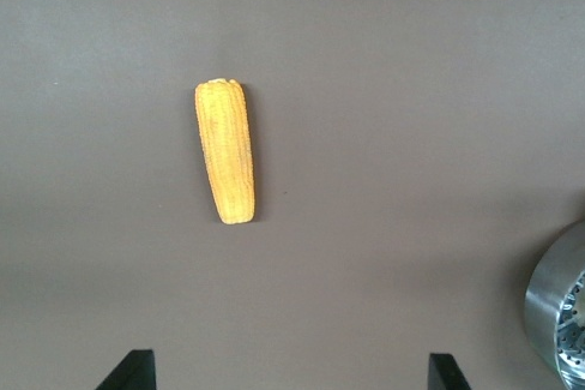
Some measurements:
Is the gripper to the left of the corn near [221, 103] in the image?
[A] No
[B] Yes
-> A
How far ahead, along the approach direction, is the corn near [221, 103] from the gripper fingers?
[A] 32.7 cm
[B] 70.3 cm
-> A
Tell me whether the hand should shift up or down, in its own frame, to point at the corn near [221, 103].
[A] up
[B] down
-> A
